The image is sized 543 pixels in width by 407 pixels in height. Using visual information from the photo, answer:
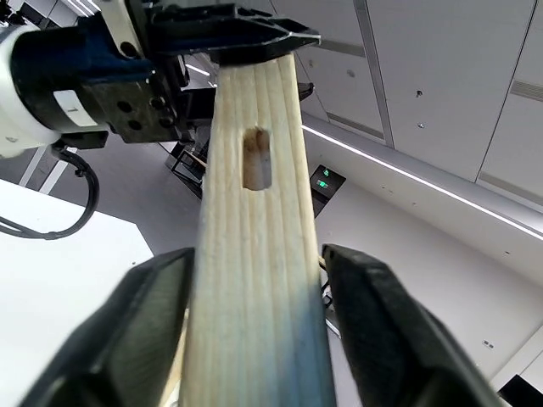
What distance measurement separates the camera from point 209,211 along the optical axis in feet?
0.33

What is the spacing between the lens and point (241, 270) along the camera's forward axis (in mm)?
88

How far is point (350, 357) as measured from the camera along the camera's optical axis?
3.08 inches

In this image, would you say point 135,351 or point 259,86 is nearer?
point 135,351

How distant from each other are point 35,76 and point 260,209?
0.15m

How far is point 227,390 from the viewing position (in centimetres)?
7.2

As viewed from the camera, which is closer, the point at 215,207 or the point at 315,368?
the point at 315,368

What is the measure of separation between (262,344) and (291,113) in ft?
0.34

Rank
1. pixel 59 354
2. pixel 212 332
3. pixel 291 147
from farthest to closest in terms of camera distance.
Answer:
pixel 291 147, pixel 212 332, pixel 59 354

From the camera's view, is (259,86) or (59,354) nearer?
(59,354)

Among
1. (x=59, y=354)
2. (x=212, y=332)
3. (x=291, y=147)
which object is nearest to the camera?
(x=59, y=354)

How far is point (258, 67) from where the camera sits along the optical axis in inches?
5.56

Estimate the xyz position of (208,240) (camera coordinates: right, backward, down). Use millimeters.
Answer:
(-22, -94, 6)

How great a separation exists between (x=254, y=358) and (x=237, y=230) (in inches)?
1.69

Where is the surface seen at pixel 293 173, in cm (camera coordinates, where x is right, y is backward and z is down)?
(1.0, -10.7, -2.1)

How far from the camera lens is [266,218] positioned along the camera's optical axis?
9.8cm

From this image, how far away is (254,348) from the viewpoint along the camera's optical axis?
7.6cm

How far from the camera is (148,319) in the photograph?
66 millimetres

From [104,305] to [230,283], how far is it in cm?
3.6

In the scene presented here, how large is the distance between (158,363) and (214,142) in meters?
0.09

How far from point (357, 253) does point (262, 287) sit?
0.03 meters

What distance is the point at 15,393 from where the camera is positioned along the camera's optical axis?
294 mm

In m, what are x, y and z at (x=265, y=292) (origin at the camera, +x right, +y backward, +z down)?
(-0.001, -0.084, 0.022)
